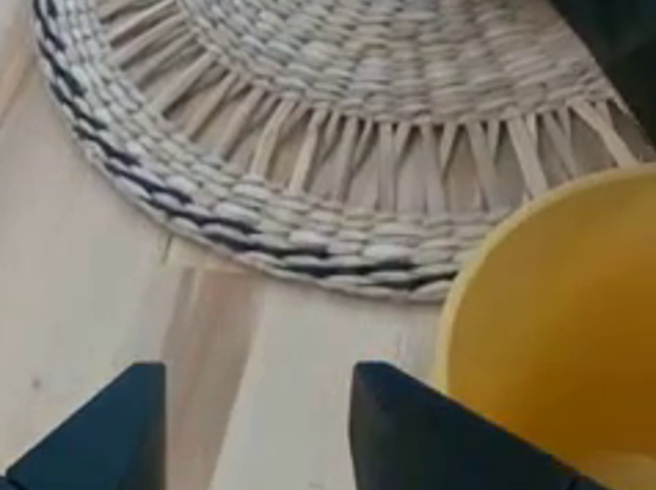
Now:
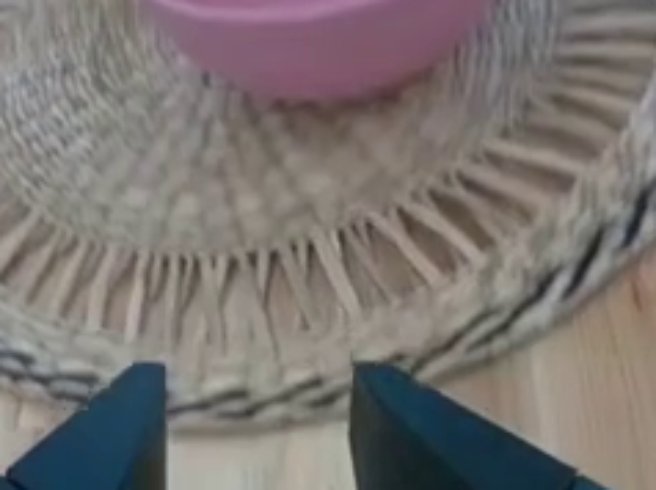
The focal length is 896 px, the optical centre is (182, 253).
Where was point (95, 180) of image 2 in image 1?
[277, 28]
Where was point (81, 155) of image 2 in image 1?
[265, 1]
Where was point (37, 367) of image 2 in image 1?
[193, 207]
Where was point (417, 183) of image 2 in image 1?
hidden
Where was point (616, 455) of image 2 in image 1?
out of view
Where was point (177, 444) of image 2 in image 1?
[330, 305]
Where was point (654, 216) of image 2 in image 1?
out of view
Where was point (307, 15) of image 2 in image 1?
out of view
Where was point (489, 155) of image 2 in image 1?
out of view
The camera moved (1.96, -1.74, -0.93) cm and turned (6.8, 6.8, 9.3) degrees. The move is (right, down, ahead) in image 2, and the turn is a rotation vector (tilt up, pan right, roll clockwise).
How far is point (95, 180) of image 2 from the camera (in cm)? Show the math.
In image 1: (277, 28)
Lens distortion: small
With the camera's turn undone = (277, 28) rotated by (-6.8, -6.8, -9.3) degrees = (142, 135)
Parallax in x = 142 - 95 = 47 px
Pixels from centre = 142 - 182 = -40 px
Depth = (focal length · move right - pixels from centre · move ahead) / parallax = (896 · 1.96 - (-40) · (-0.93)) / 47 = (1756.16 - 37.2) / 47 = 1718.96 / 47 = 36.6 cm
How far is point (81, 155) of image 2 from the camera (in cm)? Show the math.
In image 1: (265, 1)
Lens distortion: small
With the camera's turn undone = (265, 1) rotated by (-6.8, -6.8, -9.3) degrees = (126, 111)
Parallax in x = 126 - 81 = 45 px
Pixels from centre = 126 - 182 = -56 px
Depth = (focal length · move right - pixels from centre · move ahead) / parallax = (896 · 1.96 - (-56) · (-0.93)) / 45 = (1756.16 - 52.08) / 45 = 1704.08 / 45 = 37.9 cm
